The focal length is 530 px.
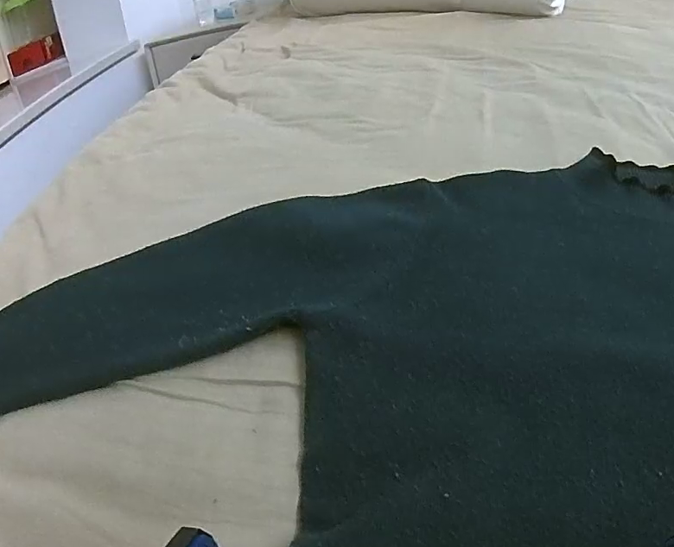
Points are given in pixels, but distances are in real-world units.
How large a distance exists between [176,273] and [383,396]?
0.707 feet

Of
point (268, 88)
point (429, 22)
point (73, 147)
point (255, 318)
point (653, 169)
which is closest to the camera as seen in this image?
point (255, 318)

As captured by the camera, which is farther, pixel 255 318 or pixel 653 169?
pixel 653 169

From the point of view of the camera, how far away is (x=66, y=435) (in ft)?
1.01

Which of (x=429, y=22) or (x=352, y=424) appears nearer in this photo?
(x=352, y=424)

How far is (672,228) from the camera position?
0.36 metres

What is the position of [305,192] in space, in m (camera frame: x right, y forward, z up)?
(-0.030, 0.485, 0.073)

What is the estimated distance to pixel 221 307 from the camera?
362mm

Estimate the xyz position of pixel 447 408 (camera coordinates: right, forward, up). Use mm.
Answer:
(52, 247, -64)

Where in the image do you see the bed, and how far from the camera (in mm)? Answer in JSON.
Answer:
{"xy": [454, 77], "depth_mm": 708}

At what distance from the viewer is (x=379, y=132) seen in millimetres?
575

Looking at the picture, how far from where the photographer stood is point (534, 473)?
0.699 ft

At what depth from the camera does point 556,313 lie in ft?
0.97

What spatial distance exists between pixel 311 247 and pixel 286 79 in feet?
1.56

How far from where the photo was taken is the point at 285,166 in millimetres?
535

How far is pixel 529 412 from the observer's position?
0.786 ft

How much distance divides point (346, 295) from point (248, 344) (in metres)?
0.07

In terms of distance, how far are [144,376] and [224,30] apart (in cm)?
161.6
